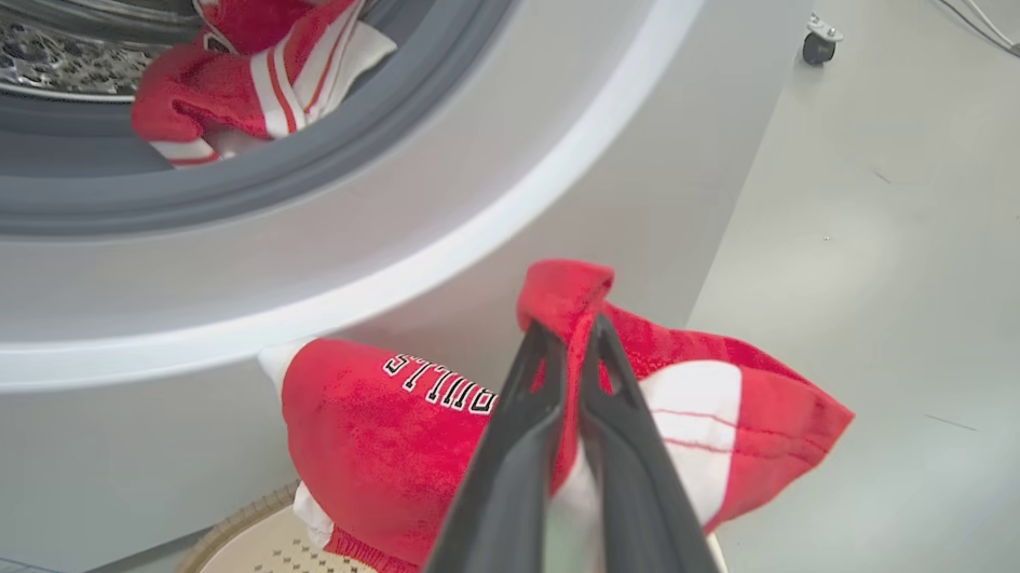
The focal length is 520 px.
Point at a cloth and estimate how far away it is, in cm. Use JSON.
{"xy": [236, 89], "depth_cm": 22.4}
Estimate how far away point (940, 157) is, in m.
0.821
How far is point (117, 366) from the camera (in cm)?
24.3
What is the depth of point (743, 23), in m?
0.242
